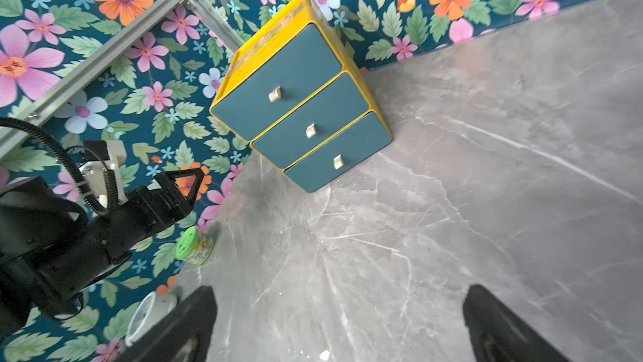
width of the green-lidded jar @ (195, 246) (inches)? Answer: 3.2
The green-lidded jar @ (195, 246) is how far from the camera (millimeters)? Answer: 557
